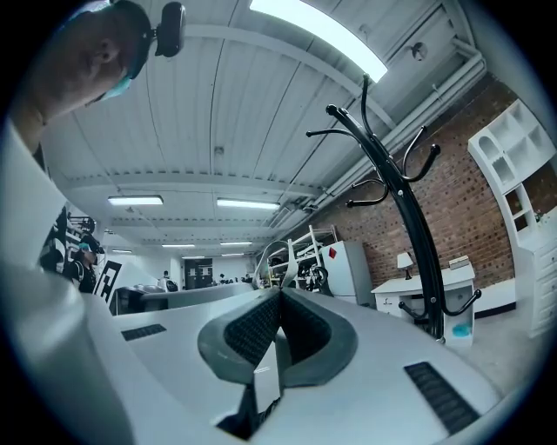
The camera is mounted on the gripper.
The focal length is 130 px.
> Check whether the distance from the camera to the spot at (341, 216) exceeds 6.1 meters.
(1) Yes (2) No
2
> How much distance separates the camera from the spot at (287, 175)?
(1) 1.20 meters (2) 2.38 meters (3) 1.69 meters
2
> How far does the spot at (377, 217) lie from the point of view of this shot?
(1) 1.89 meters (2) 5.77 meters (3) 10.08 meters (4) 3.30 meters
1
